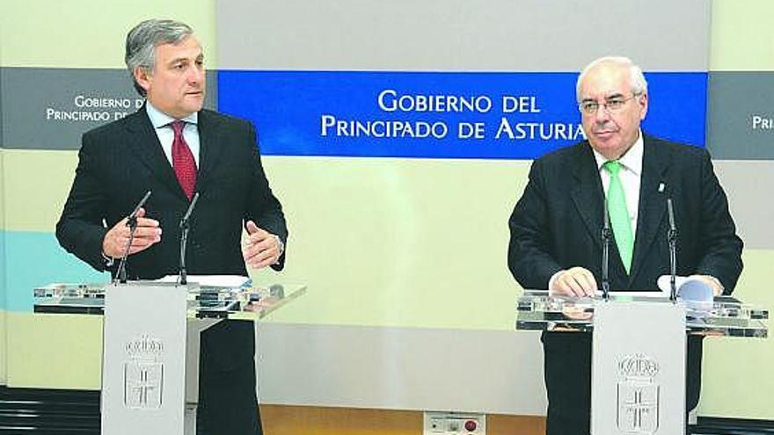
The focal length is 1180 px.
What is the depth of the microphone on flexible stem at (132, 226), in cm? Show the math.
Endpoints: (147, 191), (121, 283)
True size ~ 26.1 cm
Apparent size = sqrt((147 - 121)**2 + (283 - 191)**2) = 96 px
Depth = focal length * true size / apparent size = 1180 * 26.1 / 96 = 320.8 cm
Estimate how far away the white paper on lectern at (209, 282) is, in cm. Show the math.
Endpoints: (157, 280), (251, 283)
True size ~ 25.9 cm
Apparent size = sqrt((251 - 157)**2 + (283 - 280)**2) = 94 px
Depth = focal length * true size / apparent size = 1180 * 25.9 / 94 = 325.1 cm
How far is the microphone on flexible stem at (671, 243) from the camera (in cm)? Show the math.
Endpoints: (671, 198), (673, 301)
True size ~ 25.1 cm
Apparent size = sqrt((673 - 671)**2 + (301 - 198)**2) = 103 px
Depth = focal length * true size / apparent size = 1180 * 25.1 / 103 = 287.6 cm
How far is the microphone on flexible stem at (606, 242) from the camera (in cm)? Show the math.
Endpoints: (606, 198), (605, 299)
True size ~ 25.5 cm
Apparent size = sqrt((606 - 605)**2 + (299 - 198)**2) = 101 px
Depth = focal length * true size / apparent size = 1180 * 25.5 / 101 = 297.9 cm
